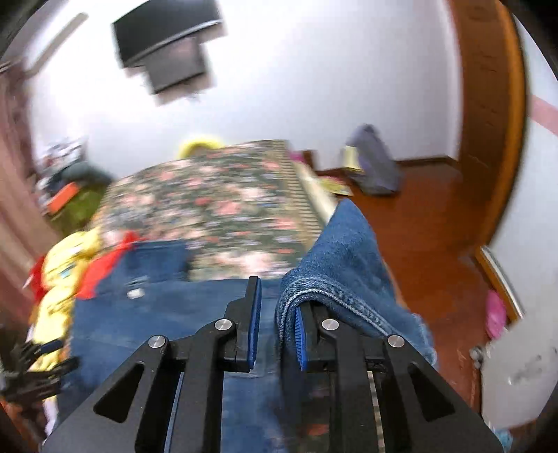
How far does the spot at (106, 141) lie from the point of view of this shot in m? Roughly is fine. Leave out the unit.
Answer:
1.2
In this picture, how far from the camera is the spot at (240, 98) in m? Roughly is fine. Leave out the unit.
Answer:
1.2
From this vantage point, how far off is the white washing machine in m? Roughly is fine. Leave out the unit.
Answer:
not visible
